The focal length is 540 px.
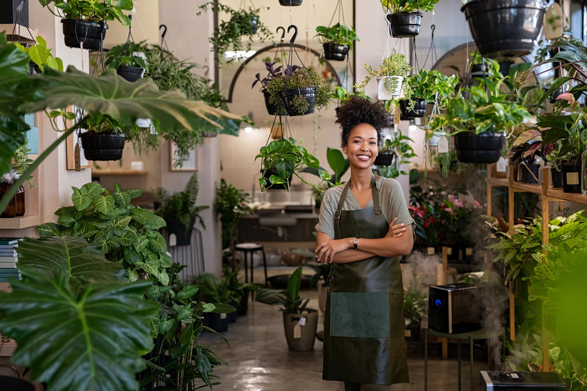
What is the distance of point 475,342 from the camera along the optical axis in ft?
14.8

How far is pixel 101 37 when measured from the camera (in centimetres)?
273

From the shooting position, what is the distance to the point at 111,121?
2.44 meters

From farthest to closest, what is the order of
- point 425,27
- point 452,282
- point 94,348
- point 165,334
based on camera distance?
point 425,27 → point 452,282 → point 165,334 → point 94,348

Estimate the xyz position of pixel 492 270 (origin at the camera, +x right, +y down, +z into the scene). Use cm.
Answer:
(144, 54, 395)

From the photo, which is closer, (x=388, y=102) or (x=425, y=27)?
(x=388, y=102)

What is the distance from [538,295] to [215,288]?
3400mm

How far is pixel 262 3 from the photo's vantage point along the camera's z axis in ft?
24.9

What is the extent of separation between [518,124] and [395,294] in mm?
1332

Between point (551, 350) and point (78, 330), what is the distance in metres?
2.46

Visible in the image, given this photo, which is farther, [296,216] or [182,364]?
[296,216]

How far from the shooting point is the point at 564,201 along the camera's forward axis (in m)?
4.29

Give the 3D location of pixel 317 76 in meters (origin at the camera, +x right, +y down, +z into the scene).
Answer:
(0.14, -0.68, 3.09)

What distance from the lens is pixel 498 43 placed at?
5.89 ft

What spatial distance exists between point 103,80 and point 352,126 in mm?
1546

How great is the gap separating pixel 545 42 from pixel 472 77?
4.80 feet

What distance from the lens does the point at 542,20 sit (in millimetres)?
1832

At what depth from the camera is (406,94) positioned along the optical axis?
304 centimetres

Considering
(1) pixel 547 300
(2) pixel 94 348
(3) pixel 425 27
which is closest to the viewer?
(2) pixel 94 348

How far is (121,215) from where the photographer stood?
283cm

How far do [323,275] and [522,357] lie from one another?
2.10m

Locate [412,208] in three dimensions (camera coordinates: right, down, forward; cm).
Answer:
(107, 11, 488)

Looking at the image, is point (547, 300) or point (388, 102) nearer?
point (547, 300)
